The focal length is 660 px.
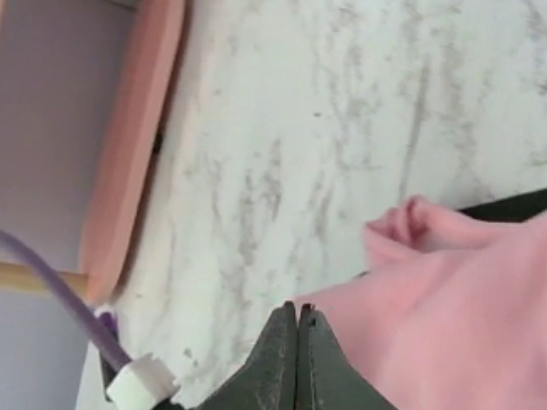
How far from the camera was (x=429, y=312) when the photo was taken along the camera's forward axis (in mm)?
208

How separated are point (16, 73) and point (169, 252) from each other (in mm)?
355

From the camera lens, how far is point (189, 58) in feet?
2.26

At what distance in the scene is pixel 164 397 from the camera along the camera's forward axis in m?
0.23

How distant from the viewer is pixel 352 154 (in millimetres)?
373

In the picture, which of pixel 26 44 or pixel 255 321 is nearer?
pixel 255 321

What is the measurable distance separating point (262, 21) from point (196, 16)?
188 millimetres

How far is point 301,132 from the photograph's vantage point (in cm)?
43.3

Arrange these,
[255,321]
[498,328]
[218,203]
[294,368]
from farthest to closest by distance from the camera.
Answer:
1. [218,203]
2. [255,321]
3. [498,328]
4. [294,368]

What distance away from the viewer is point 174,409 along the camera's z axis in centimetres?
22.5

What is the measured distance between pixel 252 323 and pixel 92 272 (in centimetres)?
37.3

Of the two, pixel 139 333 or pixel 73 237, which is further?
pixel 73 237

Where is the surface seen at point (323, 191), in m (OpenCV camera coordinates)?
(0.030, -0.008, 0.392)

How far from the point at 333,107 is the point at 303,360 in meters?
0.31

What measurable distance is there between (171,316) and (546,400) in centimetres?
44.9

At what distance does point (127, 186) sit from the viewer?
27.56 inches

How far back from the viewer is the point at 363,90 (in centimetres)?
37.6

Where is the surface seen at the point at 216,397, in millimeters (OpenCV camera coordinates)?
(-8, 28, 95)

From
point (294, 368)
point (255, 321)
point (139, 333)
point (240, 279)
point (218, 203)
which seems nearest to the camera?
point (294, 368)

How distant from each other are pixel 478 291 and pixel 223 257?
1.078ft

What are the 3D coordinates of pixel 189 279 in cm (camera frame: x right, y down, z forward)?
(-7.0, 6.3, 56.0)

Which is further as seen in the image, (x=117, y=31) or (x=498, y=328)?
(x=117, y=31)

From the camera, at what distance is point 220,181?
1.789 ft
